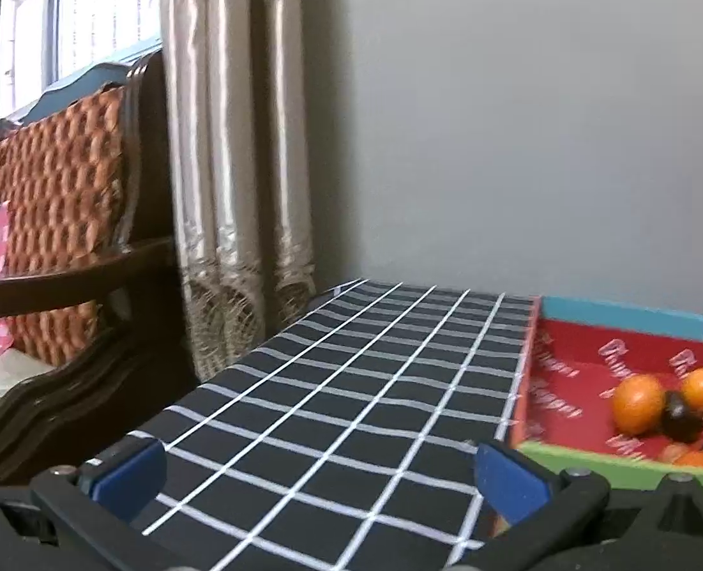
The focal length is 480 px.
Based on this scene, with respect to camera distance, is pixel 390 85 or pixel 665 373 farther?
pixel 390 85

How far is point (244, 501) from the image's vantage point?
0.23 m

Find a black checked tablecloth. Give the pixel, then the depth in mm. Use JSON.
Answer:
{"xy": [335, 383], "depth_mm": 364}

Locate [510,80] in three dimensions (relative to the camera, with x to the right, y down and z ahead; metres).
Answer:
(0.215, -0.278, 0.572)

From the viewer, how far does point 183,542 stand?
195mm

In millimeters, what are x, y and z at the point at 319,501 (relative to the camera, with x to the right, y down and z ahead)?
(-16, 112, 228)

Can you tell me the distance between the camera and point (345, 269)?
0.73 metres

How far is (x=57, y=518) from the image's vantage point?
0.07 m

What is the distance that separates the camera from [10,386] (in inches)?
21.90

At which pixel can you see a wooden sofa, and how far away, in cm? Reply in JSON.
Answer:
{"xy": [35, 255], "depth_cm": 74.7}

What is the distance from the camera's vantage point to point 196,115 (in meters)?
0.58

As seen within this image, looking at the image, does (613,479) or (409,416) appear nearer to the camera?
(613,479)

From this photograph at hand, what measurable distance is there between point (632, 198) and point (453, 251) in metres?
0.27

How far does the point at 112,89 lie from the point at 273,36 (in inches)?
13.46

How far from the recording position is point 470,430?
0.955ft

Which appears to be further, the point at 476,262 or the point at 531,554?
the point at 476,262

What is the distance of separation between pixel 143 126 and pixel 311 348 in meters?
0.48

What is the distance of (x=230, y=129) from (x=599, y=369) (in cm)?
50.4

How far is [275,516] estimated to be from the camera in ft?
0.71
